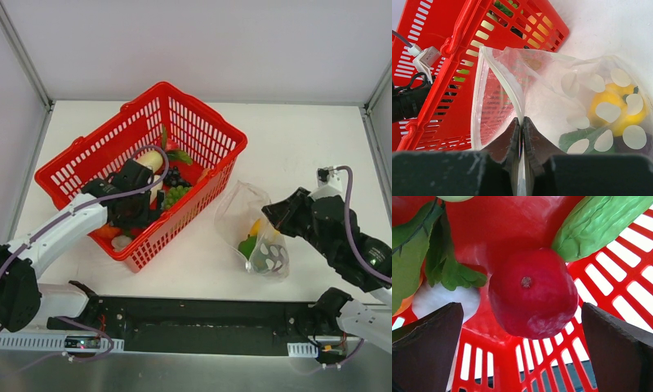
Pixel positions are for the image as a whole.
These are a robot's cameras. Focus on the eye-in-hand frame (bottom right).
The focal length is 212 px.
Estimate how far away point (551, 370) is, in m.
0.185
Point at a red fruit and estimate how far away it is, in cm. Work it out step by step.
Position in the image: (530, 293)
Opposite edges: (522, 252), (544, 338)
Size in the image = √((544 - 522)² + (338 - 252)²) = 89 px
True size ≈ 6.7 cm
Depth = focal length · true size / size in the image = 212 · 6.7 / 89 = 16.0 cm
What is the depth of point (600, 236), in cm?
15.5
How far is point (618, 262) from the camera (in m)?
0.164
